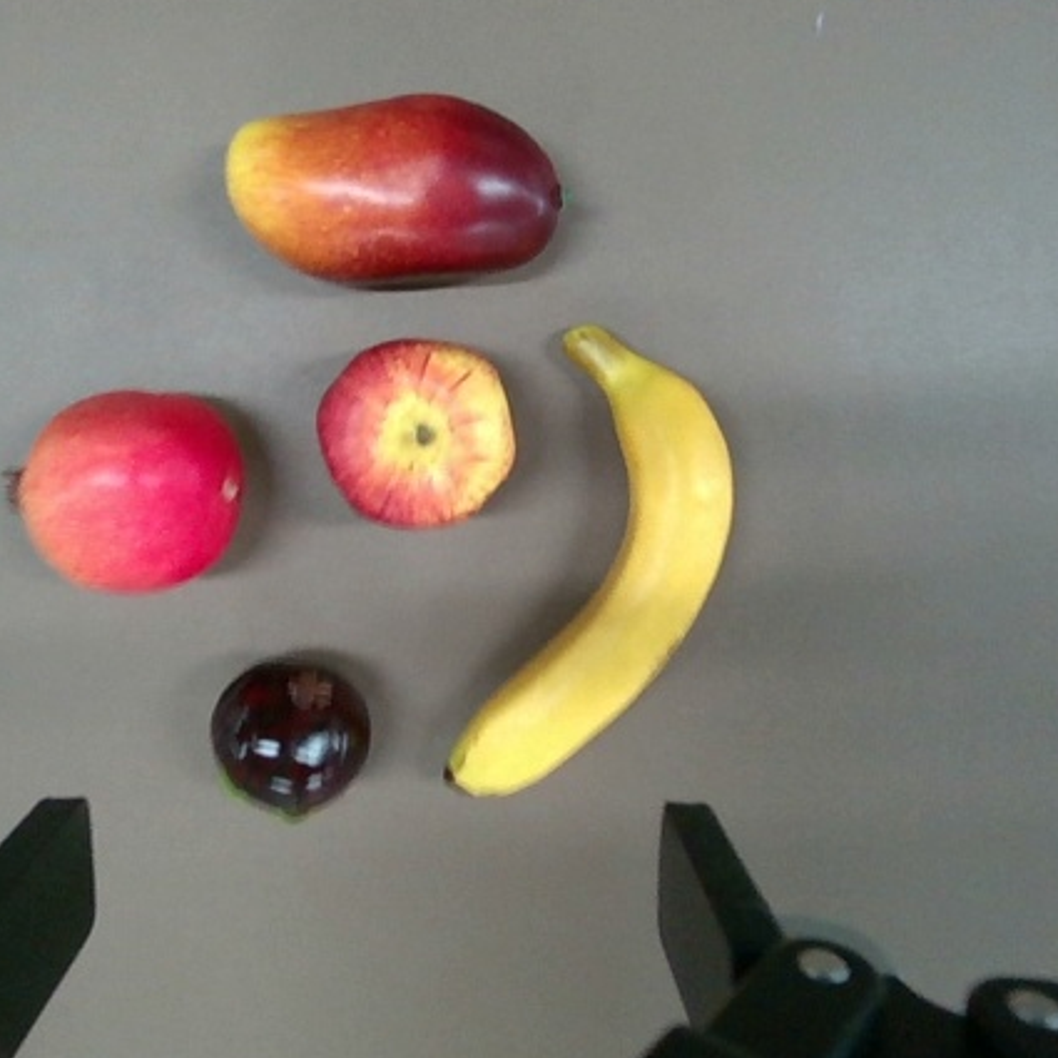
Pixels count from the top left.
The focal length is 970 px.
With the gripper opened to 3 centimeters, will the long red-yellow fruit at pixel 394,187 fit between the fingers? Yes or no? No.
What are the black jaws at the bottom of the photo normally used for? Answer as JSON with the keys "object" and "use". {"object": "black gripper jaws", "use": "grasping and holding objects"}
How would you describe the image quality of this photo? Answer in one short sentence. The photo is evenly lit and slightly soft and grainy, but the objects are clear enough to make out.
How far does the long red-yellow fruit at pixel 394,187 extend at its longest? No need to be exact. Roughly 12 centimeters.
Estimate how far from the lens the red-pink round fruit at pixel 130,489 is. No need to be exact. Roughly 33 centimeters.
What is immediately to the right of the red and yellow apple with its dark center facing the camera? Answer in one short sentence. A banana is immediately to the right of the apple.
